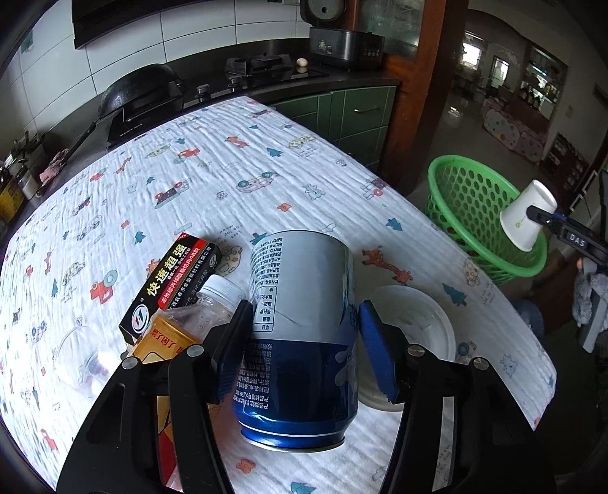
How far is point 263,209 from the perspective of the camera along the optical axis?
9.58 inches

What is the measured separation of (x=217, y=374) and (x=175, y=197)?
0.251 meters

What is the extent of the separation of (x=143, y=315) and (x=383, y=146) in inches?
48.96

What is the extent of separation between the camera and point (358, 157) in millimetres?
1007

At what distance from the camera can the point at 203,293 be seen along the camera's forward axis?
0.448ft

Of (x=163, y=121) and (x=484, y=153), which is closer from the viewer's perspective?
(x=163, y=121)

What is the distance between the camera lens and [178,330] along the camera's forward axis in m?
0.105

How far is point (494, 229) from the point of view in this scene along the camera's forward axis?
1.308 feet

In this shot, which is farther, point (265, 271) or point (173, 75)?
point (173, 75)

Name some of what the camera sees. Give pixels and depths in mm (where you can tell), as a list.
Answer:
- basket (456,182): 403 mm
- stove counter (266,72): 671 mm
- yellow label (166,339): 100 mm
- clear plastic cup (84,357)
- patterned tablecloth (228,171): 283 mm
- black glue box (171,281): 167 mm

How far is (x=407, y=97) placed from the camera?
83.4 cm

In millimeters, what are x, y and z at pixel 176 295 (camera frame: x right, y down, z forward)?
(-102, 39, 161)

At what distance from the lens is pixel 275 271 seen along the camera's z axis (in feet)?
0.370

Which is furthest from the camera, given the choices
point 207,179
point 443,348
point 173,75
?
point 173,75

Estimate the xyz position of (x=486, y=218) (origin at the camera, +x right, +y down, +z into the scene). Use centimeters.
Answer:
(40.6, -6.1, 41.0)

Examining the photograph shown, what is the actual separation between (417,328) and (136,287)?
0.844ft

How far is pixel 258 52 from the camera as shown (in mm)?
809

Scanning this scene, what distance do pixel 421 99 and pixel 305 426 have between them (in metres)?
1.130
